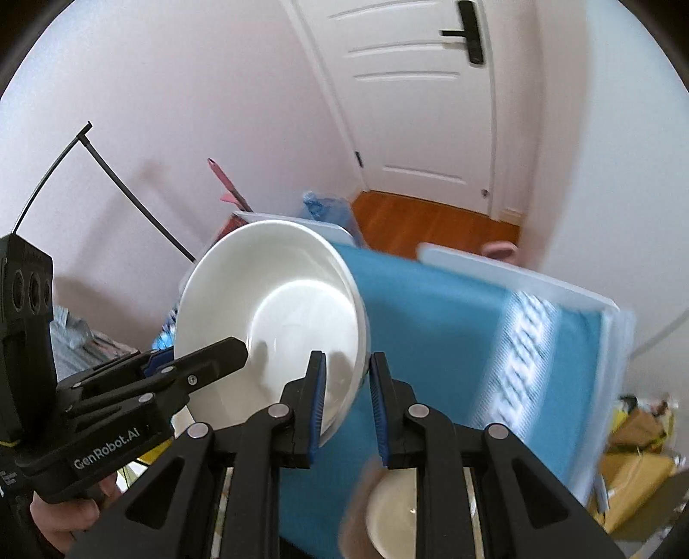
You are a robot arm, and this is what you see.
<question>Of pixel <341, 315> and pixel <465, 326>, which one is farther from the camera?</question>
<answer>Pixel <465, 326>.</answer>
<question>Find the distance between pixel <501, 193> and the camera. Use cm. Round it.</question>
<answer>Approx. 107 cm.</answer>
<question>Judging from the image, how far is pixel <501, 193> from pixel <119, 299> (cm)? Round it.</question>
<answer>Approx. 166 cm.</answer>
